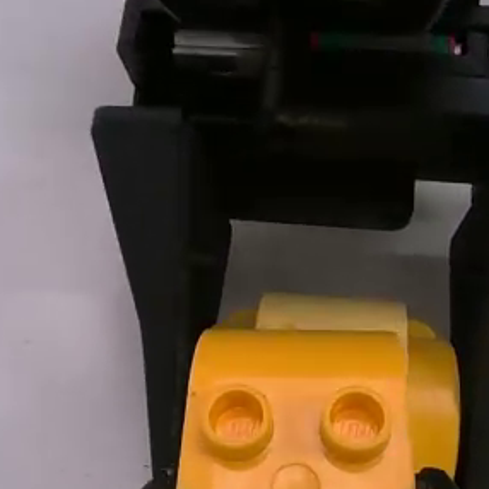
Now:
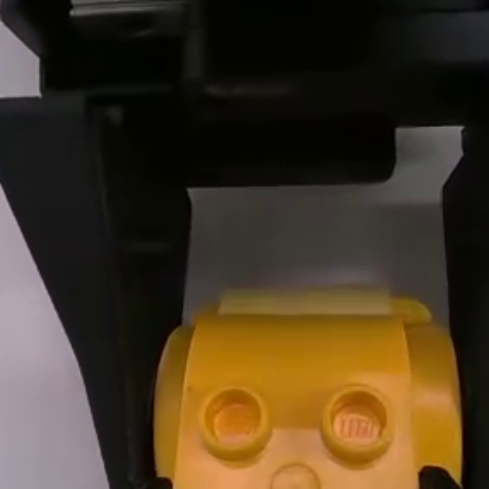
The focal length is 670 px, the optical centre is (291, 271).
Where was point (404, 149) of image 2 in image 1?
[418, 206]
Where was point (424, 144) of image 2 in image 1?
[433, 207]
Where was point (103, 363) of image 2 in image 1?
[170, 331]
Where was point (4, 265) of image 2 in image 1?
[63, 277]
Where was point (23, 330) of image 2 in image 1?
[76, 331]
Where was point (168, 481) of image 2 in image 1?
on the gripper
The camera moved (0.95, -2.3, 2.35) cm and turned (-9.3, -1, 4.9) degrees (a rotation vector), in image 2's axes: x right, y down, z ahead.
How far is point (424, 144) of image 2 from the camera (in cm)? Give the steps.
Same point in image 1: (433, 207)
Lens distortion: small
With the camera's turn undone = (433, 207) rotated by (9.3, 1, -4.9) degrees = (439, 81)
Parallax in y = 81 − 144 = -63 px
Pixels from centre = 81 − 271 = -190 px
Depth = (focal length × move down − pixels from centre × move ahead) ÷ parallax = (670 × (-2.3) − (-190) × 2.35) ÷ (-63) = (-1541 − (-446.5)) ÷ (-63) = -1094.5 ÷ (-63) = 17.4 cm
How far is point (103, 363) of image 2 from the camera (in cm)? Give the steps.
Same point in image 1: (170, 331)
Lens distortion: small
With the camera's turn undone = (170, 331) rotated by (9.3, 1, -4.9) degrees = (183, 232)
Parallax in y = 232 − 363 = -131 px
Pixels from centre = 232 − 271 = -39 px
Depth = (focal length × move down − pixels from centre × move ahead) ÷ parallax = (670 × (-2.3) − (-39) × 2.35) ÷ (-131) = (-1541 − (-91.65)) ÷ (-131) = -1449.35 ÷ (-131) = 11.1 cm
